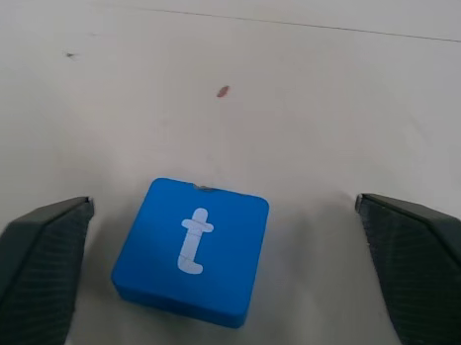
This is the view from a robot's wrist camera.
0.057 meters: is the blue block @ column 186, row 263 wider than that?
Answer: No.
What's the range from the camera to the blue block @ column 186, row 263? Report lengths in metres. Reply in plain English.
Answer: I'd say 0.088 meters.
